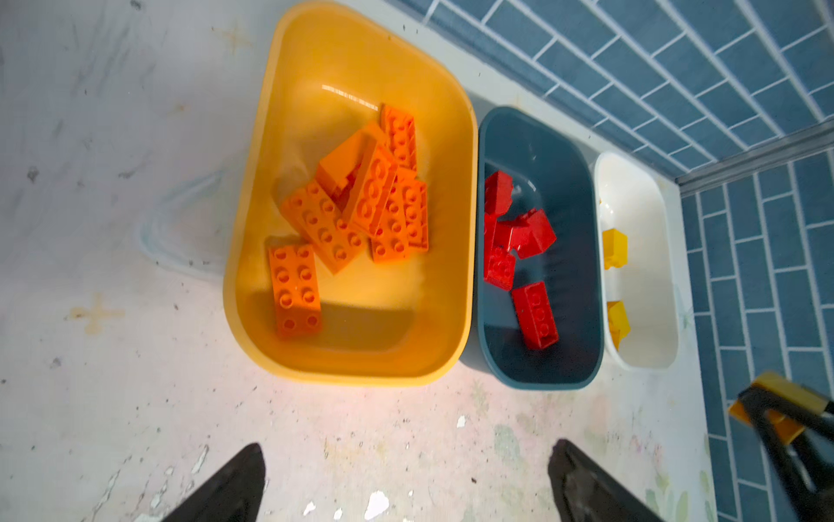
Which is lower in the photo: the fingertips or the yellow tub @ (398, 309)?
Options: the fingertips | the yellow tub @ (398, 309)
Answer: the fingertips
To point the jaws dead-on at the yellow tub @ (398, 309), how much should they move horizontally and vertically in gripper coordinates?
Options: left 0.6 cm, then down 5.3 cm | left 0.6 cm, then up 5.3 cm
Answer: left 0.6 cm, then down 5.3 cm
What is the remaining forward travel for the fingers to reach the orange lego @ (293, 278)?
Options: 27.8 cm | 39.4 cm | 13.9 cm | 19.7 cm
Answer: 13.9 cm
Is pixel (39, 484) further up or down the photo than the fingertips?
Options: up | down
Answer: down
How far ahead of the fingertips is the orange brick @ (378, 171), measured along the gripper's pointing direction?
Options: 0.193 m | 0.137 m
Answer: 0.193 m
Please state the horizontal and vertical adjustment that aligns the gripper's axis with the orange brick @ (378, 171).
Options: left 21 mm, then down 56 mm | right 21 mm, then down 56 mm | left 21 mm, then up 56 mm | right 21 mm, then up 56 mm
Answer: left 21 mm, then up 56 mm
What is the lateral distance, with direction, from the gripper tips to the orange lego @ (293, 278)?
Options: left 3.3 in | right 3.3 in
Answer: left 3.3 in
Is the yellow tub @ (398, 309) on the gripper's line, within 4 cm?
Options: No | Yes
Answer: No
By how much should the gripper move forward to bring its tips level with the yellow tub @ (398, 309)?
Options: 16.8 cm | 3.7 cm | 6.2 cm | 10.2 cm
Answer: 16.8 cm
